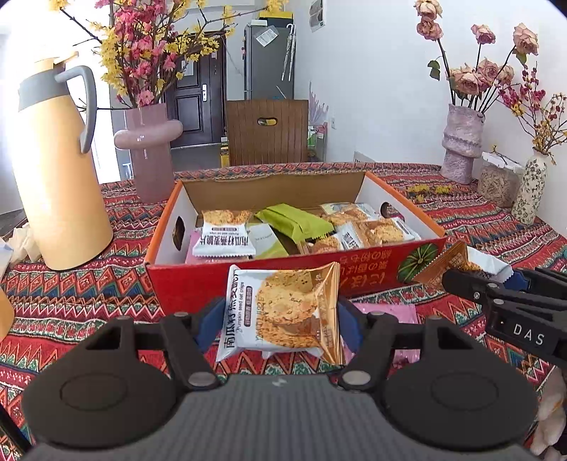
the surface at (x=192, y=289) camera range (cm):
23.2
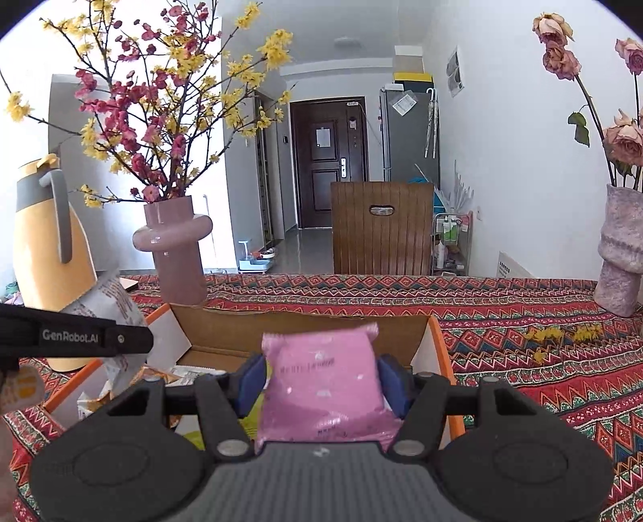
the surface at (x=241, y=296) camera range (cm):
54.6
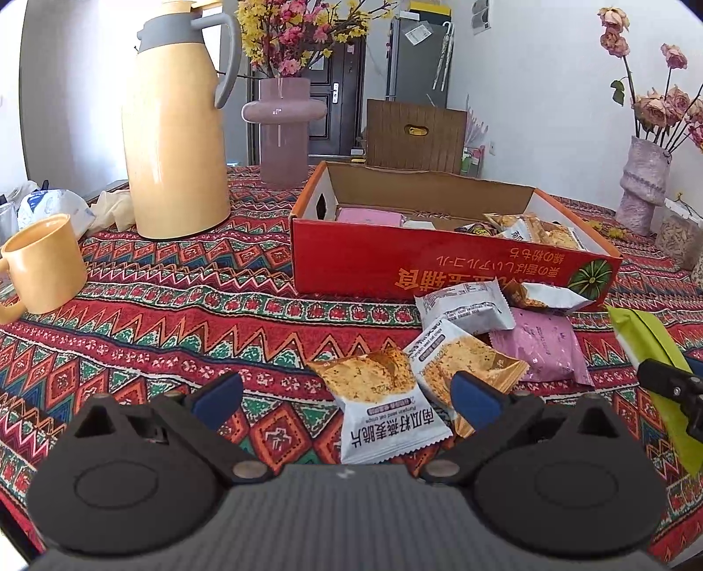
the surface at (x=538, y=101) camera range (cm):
117.9
